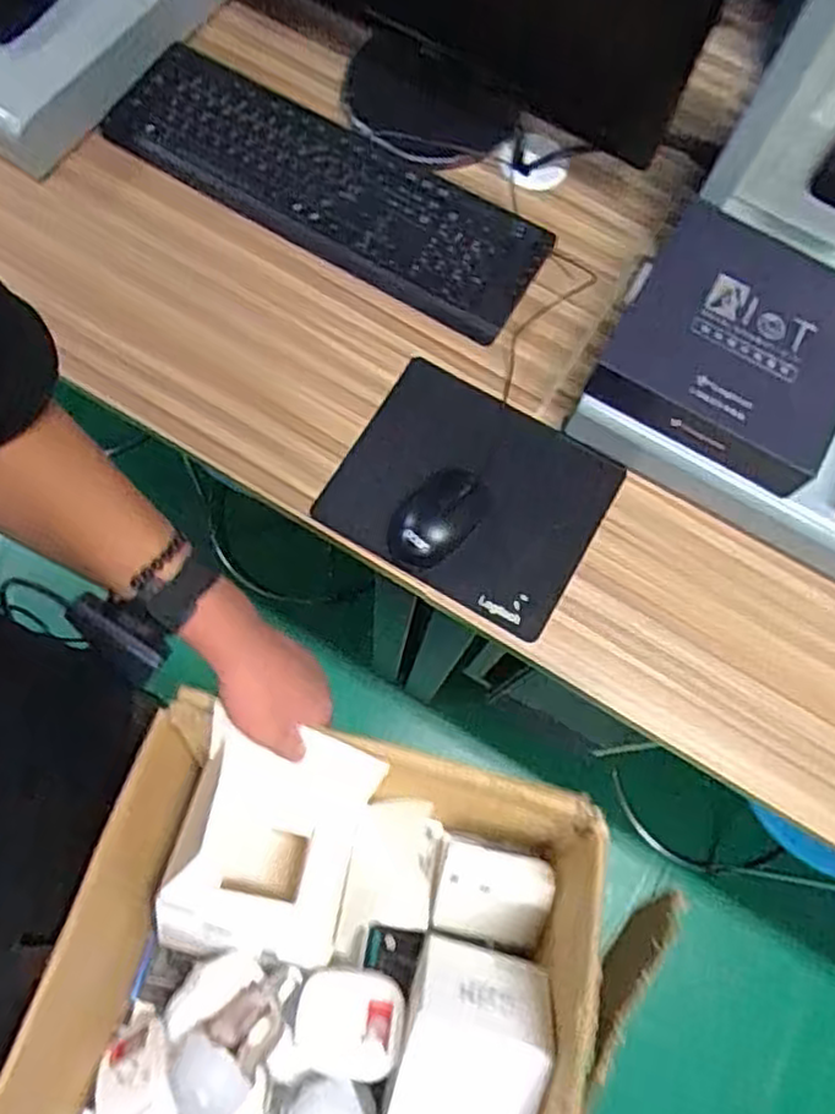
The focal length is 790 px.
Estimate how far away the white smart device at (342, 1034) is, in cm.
57.9
